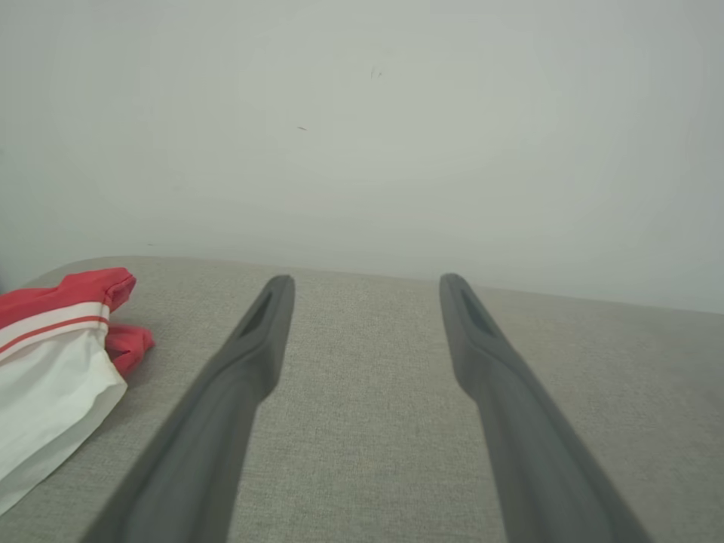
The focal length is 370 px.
Is the camera closer to the point at (672, 313) than to the garment near (4, 376)?
nope

camera to the point at (211, 325) distance pls
36.1 cm

How far into the scene is the point at (167, 369), counting from the camera?
30.5 cm

For this image, is the point at (83, 320) less than 10 cm away from the camera?
nope

Work out how far the point at (91, 421) is from the camera's viewpoint.
23.9 cm

How far is the point at (550, 104) from me, looking through this camera?
53.7 cm

Does the point at (332, 303) fall at a range of less than 100 cm from the camera?
yep

